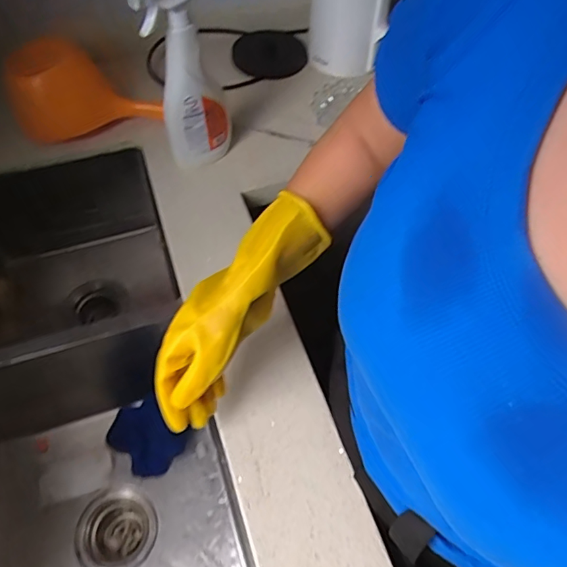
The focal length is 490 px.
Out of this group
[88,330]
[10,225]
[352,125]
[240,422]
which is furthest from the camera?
[10,225]

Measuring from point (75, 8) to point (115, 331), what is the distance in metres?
0.575

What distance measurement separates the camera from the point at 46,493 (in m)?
0.693

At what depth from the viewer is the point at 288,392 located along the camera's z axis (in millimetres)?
553

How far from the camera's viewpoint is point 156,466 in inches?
27.96

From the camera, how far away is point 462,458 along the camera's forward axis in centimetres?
22.2

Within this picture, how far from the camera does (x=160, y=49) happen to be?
869mm

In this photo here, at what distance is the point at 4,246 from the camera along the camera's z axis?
0.830m

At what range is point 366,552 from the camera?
1.529ft

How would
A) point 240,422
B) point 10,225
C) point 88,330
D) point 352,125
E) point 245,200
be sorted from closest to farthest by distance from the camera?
point 352,125
point 240,422
point 88,330
point 245,200
point 10,225

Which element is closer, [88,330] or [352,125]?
[352,125]

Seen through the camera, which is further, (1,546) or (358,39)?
(358,39)

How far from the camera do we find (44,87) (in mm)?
845

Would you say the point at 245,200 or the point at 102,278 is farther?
the point at 102,278

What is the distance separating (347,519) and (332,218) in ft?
0.974

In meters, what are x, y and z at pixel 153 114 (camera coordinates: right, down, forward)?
(-0.208, -0.270, 0.780)

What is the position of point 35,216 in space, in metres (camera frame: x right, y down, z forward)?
(-0.423, -0.115, 0.831)

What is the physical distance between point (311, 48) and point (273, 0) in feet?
0.534

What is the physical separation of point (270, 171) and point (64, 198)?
1.220 ft

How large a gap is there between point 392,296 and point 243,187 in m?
0.512

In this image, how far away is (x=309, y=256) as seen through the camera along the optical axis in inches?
18.79

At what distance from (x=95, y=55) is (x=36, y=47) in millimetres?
130

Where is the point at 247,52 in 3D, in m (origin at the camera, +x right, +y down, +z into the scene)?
(-0.068, -0.439, 0.925)
